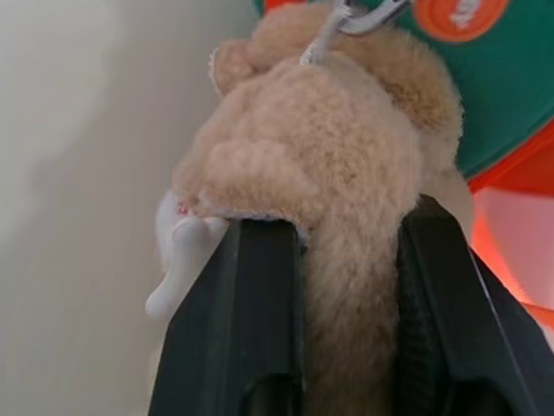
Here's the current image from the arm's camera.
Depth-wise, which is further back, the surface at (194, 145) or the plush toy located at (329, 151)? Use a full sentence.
As for the surface at (194, 145) and the plush toy located at (329, 151), the farther away is the surface at (194, 145).
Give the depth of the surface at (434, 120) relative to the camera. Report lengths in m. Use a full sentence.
The surface at (434, 120) appears at a camera distance of 0.092 m.
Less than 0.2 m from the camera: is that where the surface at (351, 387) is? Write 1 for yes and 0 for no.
1
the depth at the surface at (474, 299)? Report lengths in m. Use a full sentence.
The camera sees the surface at (474, 299) at a depth of 0.065 m.
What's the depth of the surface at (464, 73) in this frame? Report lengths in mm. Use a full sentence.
Looking through the camera, the surface at (464, 73) is about 92 mm away.
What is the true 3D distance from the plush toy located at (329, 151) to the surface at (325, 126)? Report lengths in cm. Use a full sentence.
The distance of the plush toy located at (329, 151) from the surface at (325, 126) is about 0.4 cm.
